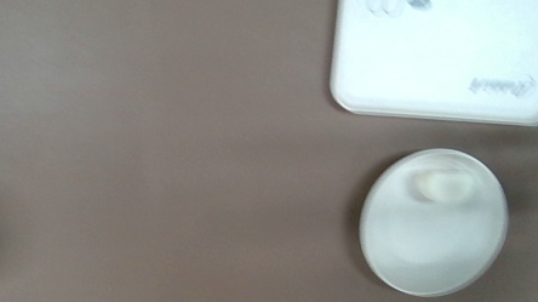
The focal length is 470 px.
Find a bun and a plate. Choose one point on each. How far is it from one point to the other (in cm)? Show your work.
Bun: at (440, 184), depth ~ 62.4 cm
Plate: at (434, 244), depth ~ 64.3 cm
Gap across the image ~ 8.1 cm
Depth gap = 64.3 - 62.4 = 1.9 cm
Total distance = sqrt(gap across the image**2 + depth gap**2) = sqrt(8.1**2 + 1.9**2) = 8.3 cm
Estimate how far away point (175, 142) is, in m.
0.59
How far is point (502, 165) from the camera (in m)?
0.64
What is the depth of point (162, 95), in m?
0.58
